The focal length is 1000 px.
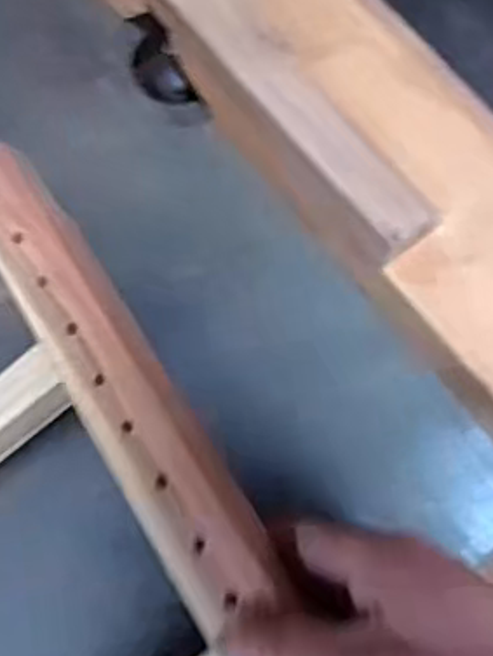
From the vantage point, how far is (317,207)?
513 millimetres

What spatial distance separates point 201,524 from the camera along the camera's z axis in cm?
36.0

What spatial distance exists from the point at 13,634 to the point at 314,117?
302mm

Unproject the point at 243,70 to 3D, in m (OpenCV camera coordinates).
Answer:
(-0.002, -0.130, 0.499)

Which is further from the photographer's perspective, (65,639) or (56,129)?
(56,129)

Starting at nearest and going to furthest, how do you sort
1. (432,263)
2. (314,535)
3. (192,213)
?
(314,535)
(432,263)
(192,213)

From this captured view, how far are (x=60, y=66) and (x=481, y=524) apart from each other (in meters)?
0.35

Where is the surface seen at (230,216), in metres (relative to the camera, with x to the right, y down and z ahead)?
(-0.009, -0.062, 0.550)

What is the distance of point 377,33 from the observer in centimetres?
53.2

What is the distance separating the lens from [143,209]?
0.55 metres

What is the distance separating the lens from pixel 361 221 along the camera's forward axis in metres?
0.48

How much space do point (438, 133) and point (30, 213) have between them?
0.22 m

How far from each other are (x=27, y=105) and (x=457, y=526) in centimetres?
33.3

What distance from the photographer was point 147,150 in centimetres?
56.4

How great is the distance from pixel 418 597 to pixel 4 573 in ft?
0.85

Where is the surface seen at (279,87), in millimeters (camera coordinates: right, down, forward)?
(16, -121, 500)

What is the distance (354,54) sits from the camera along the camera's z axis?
52.4 centimetres

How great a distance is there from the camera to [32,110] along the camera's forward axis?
57.1 cm

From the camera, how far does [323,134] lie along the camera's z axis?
491 mm

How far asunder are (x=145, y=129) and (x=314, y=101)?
0.11 metres

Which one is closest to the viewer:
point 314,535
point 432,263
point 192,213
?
point 314,535

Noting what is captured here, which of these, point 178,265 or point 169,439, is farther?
point 178,265

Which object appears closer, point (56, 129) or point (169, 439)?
point (169, 439)
